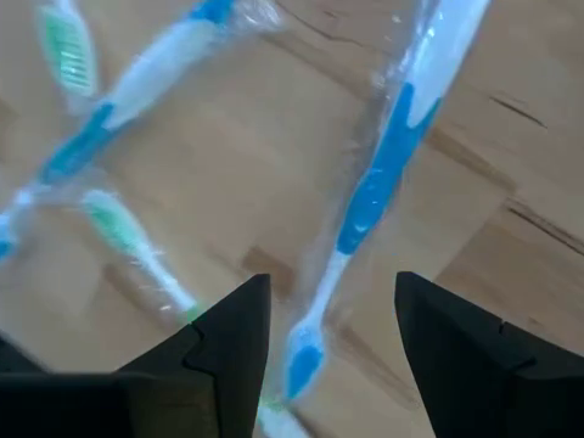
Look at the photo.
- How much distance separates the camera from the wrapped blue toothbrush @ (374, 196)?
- about 0.133 m
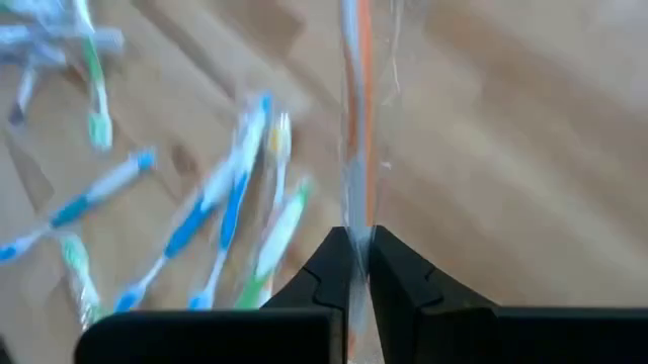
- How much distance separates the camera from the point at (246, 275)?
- about 0.241 m
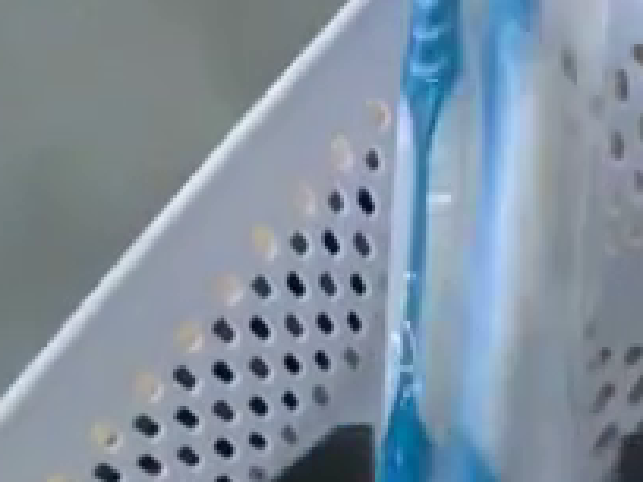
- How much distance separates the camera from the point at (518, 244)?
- about 0.161 m
